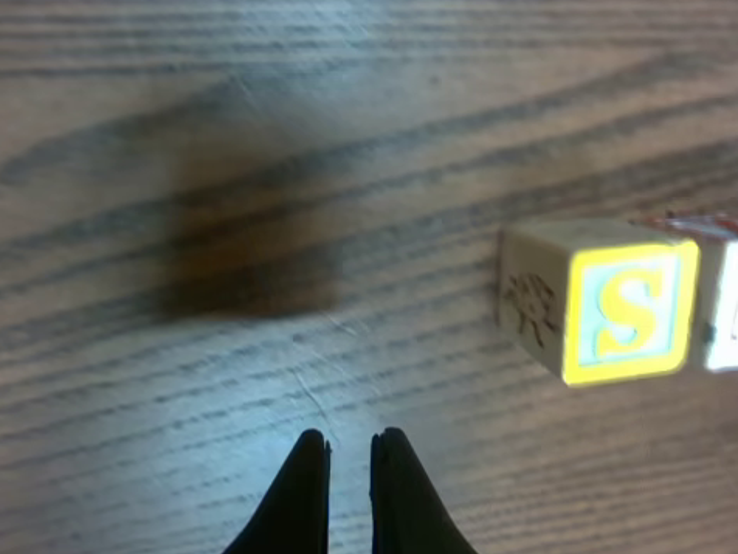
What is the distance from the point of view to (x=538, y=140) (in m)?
0.127

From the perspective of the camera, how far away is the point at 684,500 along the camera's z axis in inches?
6.79

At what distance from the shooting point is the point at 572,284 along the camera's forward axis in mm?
103

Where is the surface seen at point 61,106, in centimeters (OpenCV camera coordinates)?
(-6.4, -3.6, 10.1)

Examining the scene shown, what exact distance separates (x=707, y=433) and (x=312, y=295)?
0.138 meters

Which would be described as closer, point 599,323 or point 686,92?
point 599,323

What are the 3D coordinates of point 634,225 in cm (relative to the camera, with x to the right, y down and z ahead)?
(6.7, -1.3, 12.9)

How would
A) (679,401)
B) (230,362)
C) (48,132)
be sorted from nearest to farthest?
(48,132)
(230,362)
(679,401)

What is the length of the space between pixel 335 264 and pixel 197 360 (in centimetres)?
4.2

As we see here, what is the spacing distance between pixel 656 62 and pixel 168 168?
121 mm

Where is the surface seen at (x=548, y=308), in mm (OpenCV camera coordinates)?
(39, 7, 112)

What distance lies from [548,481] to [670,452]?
0.141ft

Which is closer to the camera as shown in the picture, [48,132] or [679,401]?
[48,132]

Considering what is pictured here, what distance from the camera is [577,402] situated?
0.151m

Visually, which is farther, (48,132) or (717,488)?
(717,488)

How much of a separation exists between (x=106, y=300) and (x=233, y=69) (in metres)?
0.060

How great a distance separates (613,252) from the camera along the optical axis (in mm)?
104

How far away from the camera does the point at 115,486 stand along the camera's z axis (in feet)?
0.415

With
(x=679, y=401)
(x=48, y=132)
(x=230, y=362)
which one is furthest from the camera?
(x=679, y=401)

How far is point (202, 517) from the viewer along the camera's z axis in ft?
0.441

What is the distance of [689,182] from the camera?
139 mm

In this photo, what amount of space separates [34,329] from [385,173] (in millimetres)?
89

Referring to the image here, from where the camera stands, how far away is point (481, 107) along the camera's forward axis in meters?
0.121
